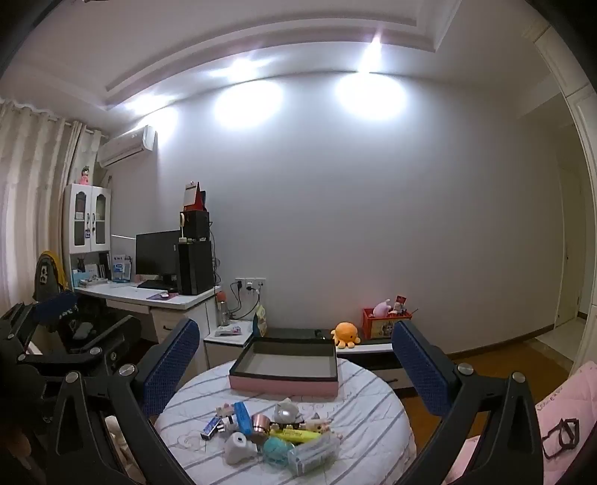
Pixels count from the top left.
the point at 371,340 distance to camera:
140 centimetres
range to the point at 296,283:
167 centimetres
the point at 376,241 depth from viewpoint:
157 centimetres
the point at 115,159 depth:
174 centimetres
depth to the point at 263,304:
171 centimetres
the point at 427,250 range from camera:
152 centimetres
